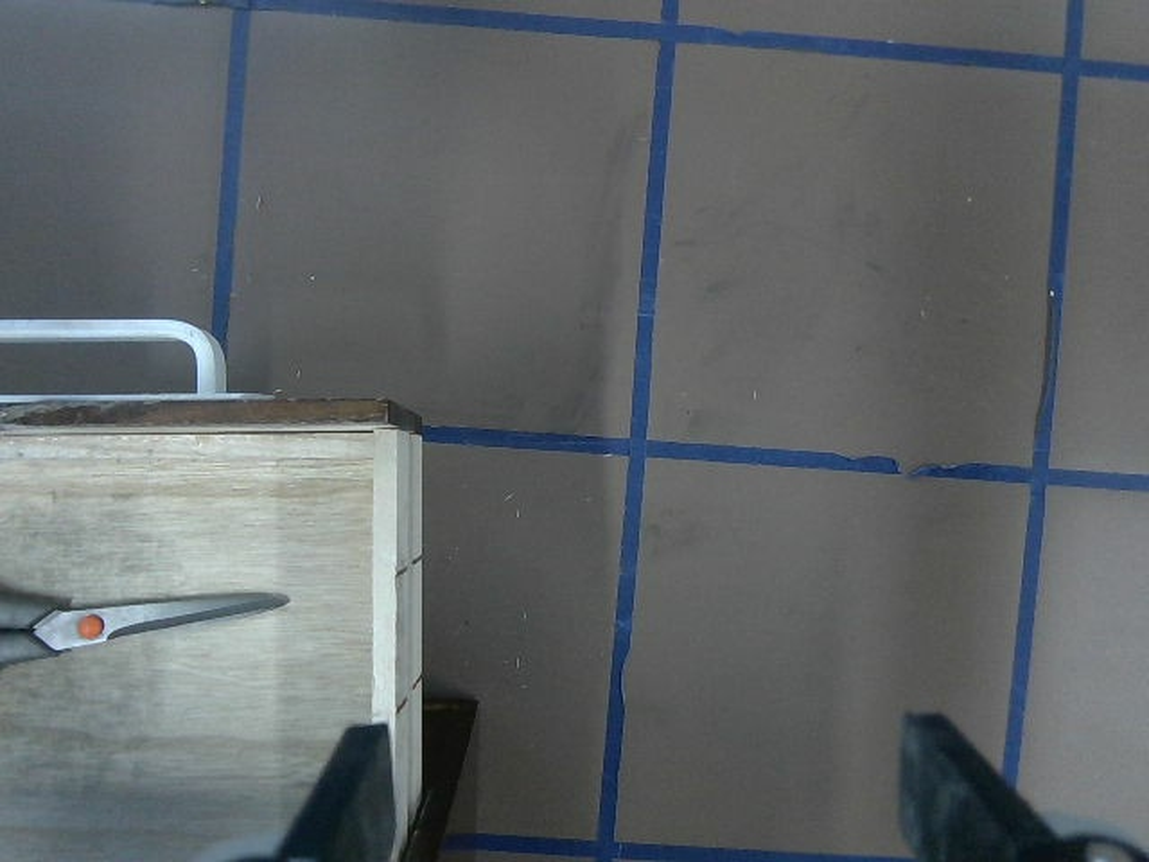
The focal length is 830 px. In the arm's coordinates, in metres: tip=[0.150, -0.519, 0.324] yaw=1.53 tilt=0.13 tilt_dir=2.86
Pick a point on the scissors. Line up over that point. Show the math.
Scissors: pixel (42, 627)
Going straight down, the gripper lands at: (587, 547)
Error right in the image ≈ -0.237 m
Error up in the image ≈ -0.015 m
Image right, in the arm's axes = (cos(yaw), sin(yaw)) = (cos(1.53), sin(1.53)) = (0.041, 0.999)
Image up, in the arm's axes = (-sin(yaw), cos(yaw)) = (-0.999, 0.041)
Move = error right × image right + error up × image up = -0.237 × (0.041, 0.999) + (-0.015) × (-0.999, 0.041) = (0.005, -0.237) m
New position = tip + move = (0.150, -0.519) + (0.005, -0.237) = (0.155, -0.756) m
Distance to move = √(0.005² + (-0.237)²) = 0.237 m
Lined up to begin with (within 0.02 m)? 0.237 ≥ 0.02, so no
